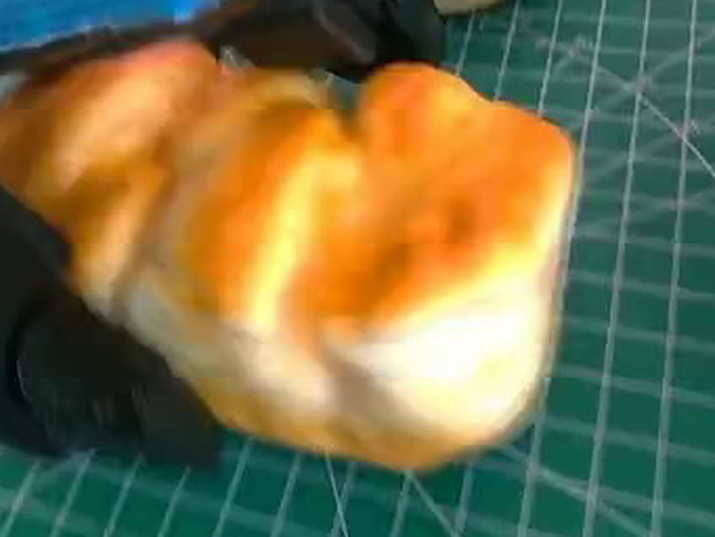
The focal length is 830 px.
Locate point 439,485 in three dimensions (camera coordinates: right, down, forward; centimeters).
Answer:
(1.3, 3.5, 14.2)

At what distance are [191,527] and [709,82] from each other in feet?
0.44

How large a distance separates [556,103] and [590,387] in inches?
2.45

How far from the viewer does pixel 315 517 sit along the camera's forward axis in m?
0.14

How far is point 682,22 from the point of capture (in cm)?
18.4

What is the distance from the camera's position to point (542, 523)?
0.449 feet

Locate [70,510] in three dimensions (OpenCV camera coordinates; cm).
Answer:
(-5.1, 4.3, 14.6)

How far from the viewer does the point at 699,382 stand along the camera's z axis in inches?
5.70

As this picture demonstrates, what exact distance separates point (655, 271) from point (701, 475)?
0.118 ft

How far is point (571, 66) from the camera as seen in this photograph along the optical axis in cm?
18.1

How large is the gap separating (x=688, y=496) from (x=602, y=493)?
0.01 meters

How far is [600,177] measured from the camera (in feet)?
0.55

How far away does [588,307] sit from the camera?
0.15 meters

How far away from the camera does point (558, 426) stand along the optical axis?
5.67 inches
